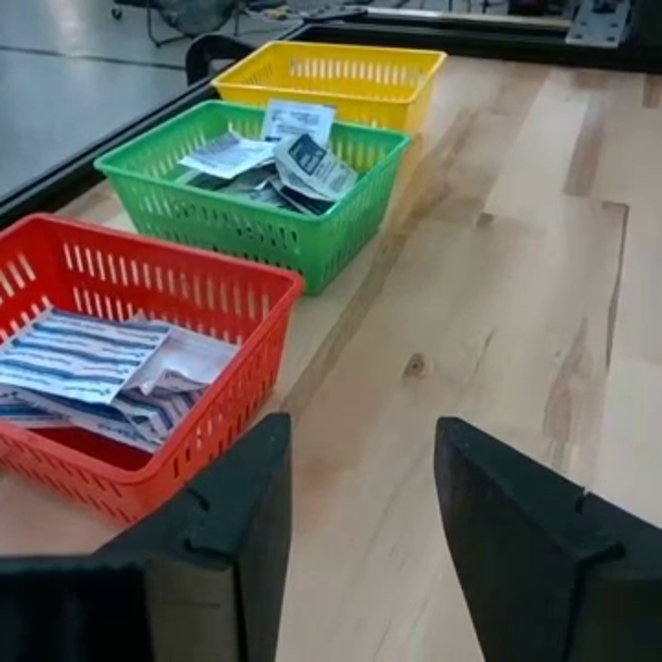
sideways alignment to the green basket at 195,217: Left: 7.6 centimetres.
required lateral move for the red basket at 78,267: Left.
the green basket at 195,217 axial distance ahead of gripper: 23.2 centimetres.
